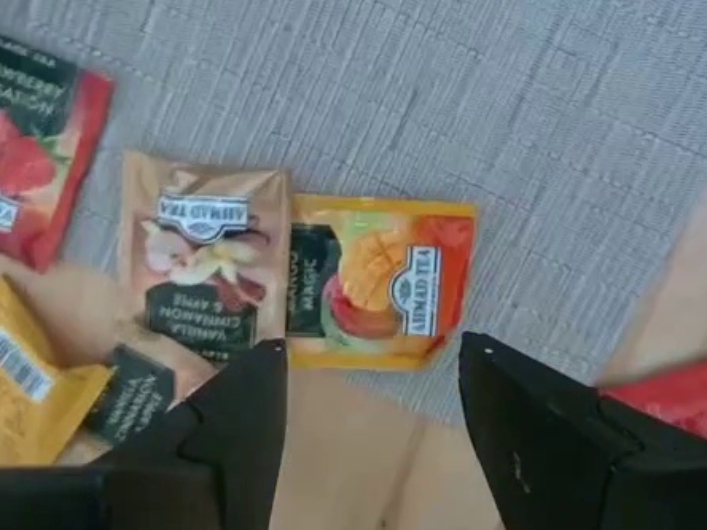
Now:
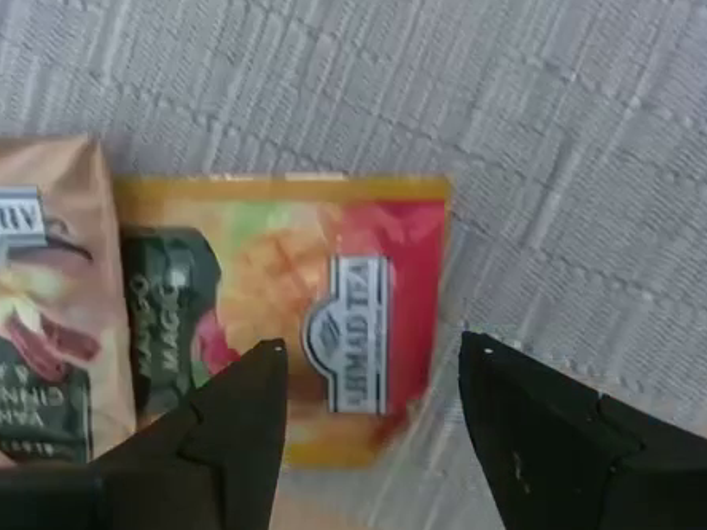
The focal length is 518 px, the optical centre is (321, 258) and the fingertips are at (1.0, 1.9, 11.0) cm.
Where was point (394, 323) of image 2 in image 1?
[442, 284]
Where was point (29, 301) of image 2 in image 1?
[230, 263]
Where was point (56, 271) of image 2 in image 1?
[249, 246]
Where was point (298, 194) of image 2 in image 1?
[391, 210]
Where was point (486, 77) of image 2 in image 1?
[498, 149]
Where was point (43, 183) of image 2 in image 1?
[250, 195]
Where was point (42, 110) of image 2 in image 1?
[244, 152]
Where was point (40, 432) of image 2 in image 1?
[222, 344]
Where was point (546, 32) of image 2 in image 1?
[533, 127]
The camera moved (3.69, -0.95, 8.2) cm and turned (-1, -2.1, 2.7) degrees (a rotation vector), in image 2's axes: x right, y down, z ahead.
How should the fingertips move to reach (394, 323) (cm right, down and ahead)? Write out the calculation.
Match in image 1: (442, 284)
Lens distortion: small
Corrected for the turn = (442, 284) rotated by (1, 2.1, -2.7) degrees = (463, 269)
Disparity in x = 463 - 394 = 69 px
Pixels from centre = 463 - 321 = 142 px
Depth = (focal length * move right - pixels from centre * move ahead) / disparity = (518 * 3.69 - 142 * 8.2) / 69 = (1911.42 - 1164.4) / 69 = 747.02 / 69 = 10.8 cm
Right of the camera = (x - centre x) * depth / focal length = (394 - 321) * 10.8 / 518 = 1.5 cm
Down from the camera = (y - centre y) * depth / focal length = (323 - 258) * 10.8 / 518 = 1.4 cm
Offset = (right, down, depth) - fingertips = (1.5, 1.4, 10.8) - (1.0, 1.9, 11.0) = (0.5, -0.5, -0.2) cm
Between the fingers? yes
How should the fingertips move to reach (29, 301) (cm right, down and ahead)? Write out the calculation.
Match in image 1: (230, 263)
Lens distortion: small
Corrected for the turn = (230, 263) rotated by (1, 2.1, -2.7) degrees = (250, 258)
Disparity in x = 250 - 29 = 221 px
Pixels from centre = 250 - 321 = -71 px
Depth = (focal length * move right - pixels from centre * move ahead) / disparity = (518 * 3.69 - (-71) * 8.2) / 221 = (1911.42 - (-582.2)) / 221 = 2493.62 / 221 = 11.3 cm
Right of the camera = (x - centre x) * depth / focal length = (29 - 321) * 11.3 / 518 = -6.4 cm
Down from the camera = (y - centre y) * depth / focal length = (301 - 258) * 11.3 / 518 = 0.9 cm
Offset = (right, down, depth) - fingertips = (-6.4, 0.9, 11.3) - (1.0, 1.9, 11.0) = (-7.4, -1.0, 0.3) cm
Between the fingers? no
